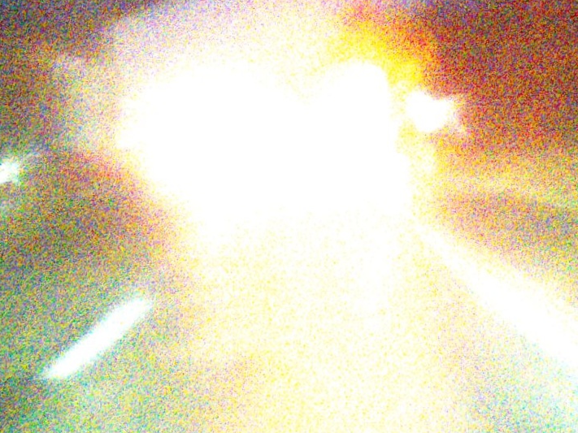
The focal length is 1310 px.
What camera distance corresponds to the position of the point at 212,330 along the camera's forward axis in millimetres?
10550

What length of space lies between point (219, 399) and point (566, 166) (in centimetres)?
2611

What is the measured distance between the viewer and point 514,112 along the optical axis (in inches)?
2153

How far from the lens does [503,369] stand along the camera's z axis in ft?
28.2

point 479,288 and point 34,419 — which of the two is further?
point 479,288

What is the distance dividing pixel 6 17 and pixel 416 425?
36.5m

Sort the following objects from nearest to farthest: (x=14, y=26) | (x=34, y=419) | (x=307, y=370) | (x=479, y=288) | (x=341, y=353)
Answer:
(x=34, y=419) → (x=307, y=370) → (x=341, y=353) → (x=479, y=288) → (x=14, y=26)

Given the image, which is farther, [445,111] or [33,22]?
[445,111]

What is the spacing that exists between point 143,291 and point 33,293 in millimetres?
1354

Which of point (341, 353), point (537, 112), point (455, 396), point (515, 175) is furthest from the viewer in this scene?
point (537, 112)

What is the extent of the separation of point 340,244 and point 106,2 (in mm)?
19523

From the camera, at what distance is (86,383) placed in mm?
8197

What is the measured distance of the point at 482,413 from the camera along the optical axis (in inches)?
287

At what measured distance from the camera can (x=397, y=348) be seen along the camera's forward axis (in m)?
9.50

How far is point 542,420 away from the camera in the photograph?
23.4 ft

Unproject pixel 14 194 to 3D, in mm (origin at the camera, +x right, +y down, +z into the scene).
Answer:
(-5428, -420, 26307)

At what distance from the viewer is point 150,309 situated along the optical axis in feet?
39.6

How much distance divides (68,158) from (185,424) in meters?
37.0

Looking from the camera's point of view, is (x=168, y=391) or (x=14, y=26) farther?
(x=14, y=26)

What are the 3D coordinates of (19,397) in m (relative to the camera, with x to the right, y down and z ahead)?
(-1.56, 1.00, 7.82)

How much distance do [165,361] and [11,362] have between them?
1.02 m

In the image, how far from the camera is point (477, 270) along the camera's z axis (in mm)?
14850

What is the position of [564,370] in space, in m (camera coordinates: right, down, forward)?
(1.78, 0.95, 8.47)
